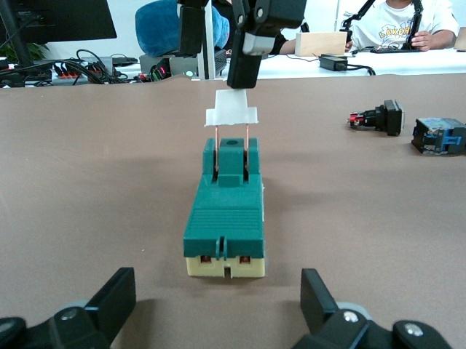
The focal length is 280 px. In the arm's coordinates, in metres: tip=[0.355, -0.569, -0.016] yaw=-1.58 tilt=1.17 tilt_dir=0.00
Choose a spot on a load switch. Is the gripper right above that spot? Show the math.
Load switch: at (225, 211)
Where the gripper would land: (217, 284)
Error right in the picture ≈ 0.006 m
Error up in the picture ≈ 0.022 m
Picture right, in the arm's axes = (cos(yaw), sin(yaw)) = (cos(-1.58), sin(-1.58)) = (-0.009, -1.000)
Picture up, in the arm's axes = (-sin(yaw), cos(yaw)) = (1.000, -0.009)
Move = error right × picture right + error up × picture up = 0.006 × (-0.009, -1.000) + 0.022 × (1.000, -0.009) = (0.022, -0.006) m
Target = tip + move = (0.355, -0.569) + (0.022, -0.006) = (0.377, -0.575) m
Length of the move = √(0.022² + (-0.006)²) = 0.023 m
Lined up (within 0.02 m)? 0.023 ≥ 0.02, so no
